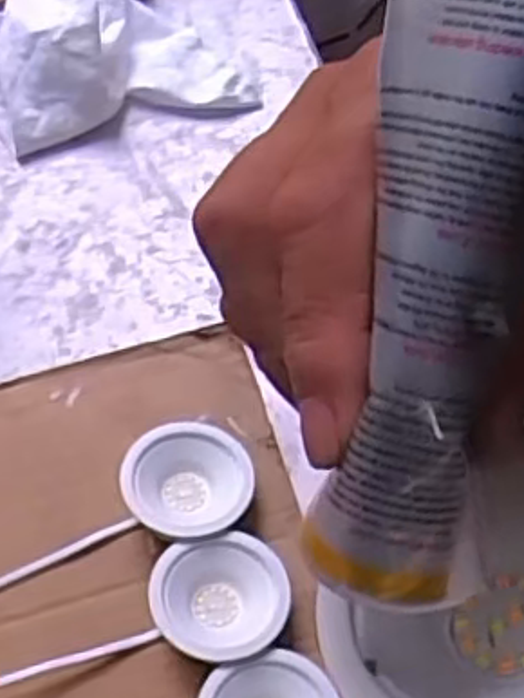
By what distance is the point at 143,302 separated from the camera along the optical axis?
66.9 cm

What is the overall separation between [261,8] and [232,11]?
0.023m

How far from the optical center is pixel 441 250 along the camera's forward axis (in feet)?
0.517

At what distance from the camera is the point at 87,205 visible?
27.96 inches

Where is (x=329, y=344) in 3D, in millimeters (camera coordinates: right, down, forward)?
(12, -1, 174)

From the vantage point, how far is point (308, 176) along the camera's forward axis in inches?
7.05

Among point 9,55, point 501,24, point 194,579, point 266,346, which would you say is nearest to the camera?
point 501,24

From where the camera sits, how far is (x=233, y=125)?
735 millimetres

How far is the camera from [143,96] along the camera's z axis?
744 millimetres

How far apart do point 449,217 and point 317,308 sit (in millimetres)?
30

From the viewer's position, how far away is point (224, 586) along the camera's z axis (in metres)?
0.554

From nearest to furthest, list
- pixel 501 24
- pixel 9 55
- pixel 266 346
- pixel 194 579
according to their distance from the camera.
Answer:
pixel 501 24, pixel 266 346, pixel 194 579, pixel 9 55

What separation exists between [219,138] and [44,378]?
0.220m

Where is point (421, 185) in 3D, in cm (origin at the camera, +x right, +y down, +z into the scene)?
(2.5, -2.6, 16.0)

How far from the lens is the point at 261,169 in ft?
0.633

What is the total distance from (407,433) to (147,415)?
46.6 centimetres

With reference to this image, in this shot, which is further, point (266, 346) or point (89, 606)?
point (89, 606)

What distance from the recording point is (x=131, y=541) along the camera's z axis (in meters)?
0.574

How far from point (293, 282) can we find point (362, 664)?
78 mm

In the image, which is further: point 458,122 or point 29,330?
point 29,330

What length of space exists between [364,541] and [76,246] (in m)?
0.548

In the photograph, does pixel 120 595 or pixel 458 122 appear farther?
pixel 120 595

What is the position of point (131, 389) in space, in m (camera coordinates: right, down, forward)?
(-0.080, 0.025, 0.630)
